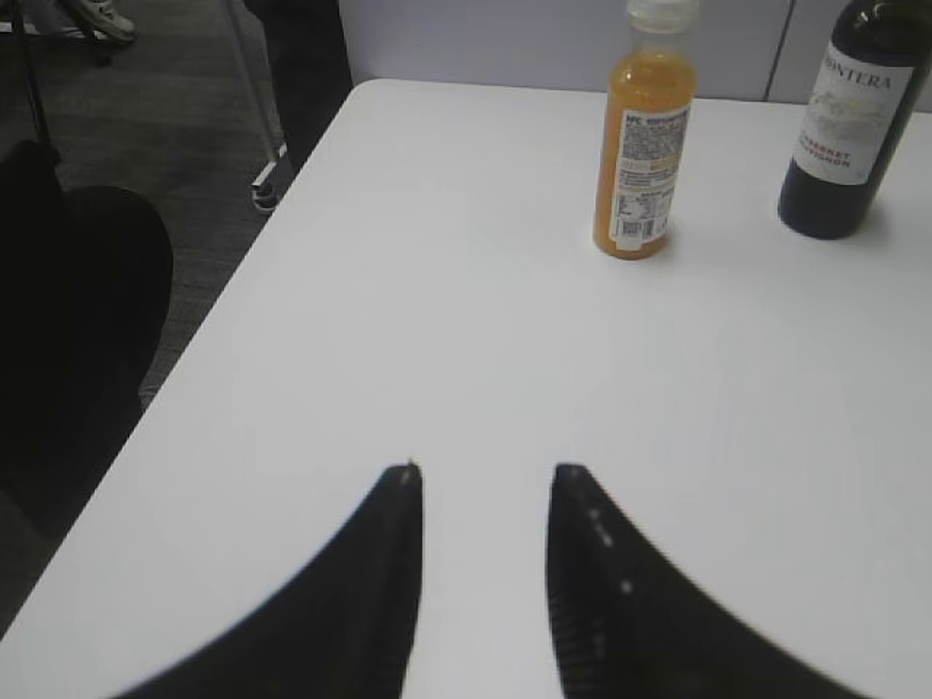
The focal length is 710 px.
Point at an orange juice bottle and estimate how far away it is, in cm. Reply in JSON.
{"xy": [641, 147], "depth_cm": 44.9}
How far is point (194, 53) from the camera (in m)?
2.217
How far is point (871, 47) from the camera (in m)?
0.423
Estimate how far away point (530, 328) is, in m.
0.472
